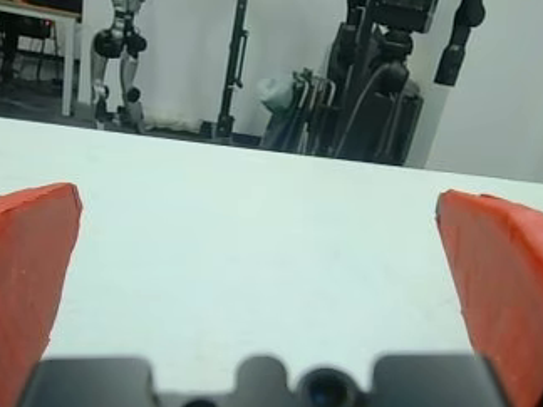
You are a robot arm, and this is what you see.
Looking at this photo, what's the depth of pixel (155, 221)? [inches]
16.0 inches

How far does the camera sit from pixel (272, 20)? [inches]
114.2 inches

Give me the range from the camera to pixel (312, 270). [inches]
14.8 inches

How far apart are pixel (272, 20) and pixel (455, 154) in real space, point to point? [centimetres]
125.1 centimetres

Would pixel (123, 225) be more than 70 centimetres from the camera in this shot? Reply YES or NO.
NO

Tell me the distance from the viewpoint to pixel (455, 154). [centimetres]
247.3 centimetres

